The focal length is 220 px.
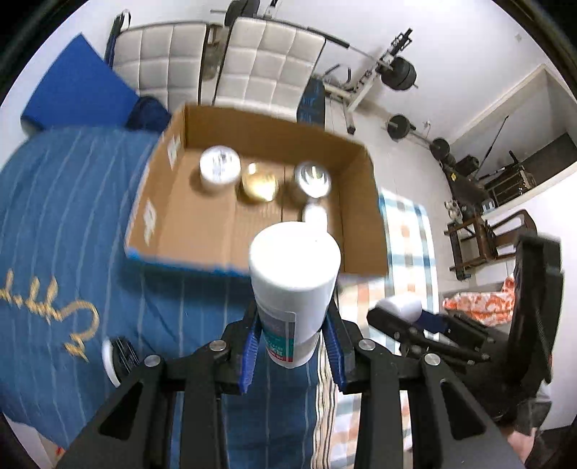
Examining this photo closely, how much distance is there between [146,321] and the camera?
25.4 cm

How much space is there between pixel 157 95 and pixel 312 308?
97.2 cm

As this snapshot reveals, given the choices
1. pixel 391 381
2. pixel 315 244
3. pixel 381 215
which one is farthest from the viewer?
pixel 381 215

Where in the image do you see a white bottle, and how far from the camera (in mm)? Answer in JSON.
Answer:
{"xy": [294, 285], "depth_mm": 77}

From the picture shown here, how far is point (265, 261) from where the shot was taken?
0.083 metres

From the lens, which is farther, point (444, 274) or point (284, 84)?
point (444, 274)

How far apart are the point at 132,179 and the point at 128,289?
0.189 m

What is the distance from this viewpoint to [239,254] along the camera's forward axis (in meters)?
0.333

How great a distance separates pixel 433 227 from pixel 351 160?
5.745ft

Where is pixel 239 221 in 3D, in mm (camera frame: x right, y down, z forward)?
(-83, -36, 350)

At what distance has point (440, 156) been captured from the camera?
6.890 feet

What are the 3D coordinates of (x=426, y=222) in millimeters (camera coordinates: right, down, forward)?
(385, -61, 534)

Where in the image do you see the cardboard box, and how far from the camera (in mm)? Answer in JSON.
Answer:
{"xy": [202, 231], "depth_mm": 323}

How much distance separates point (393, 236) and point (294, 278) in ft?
1.482

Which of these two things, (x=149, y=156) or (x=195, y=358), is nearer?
(x=195, y=358)

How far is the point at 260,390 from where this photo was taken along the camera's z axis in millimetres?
278

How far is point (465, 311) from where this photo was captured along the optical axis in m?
0.775

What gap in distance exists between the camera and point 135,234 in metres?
0.209

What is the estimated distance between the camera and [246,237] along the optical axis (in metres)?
0.347
